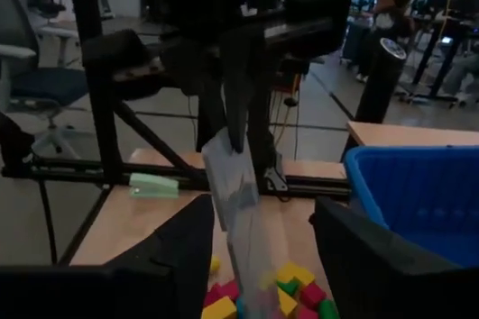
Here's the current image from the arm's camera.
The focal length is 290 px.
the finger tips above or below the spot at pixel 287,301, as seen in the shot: Above
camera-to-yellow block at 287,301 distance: 18.7 in
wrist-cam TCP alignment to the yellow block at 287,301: Right: 3.1 in, down: 13.0 in
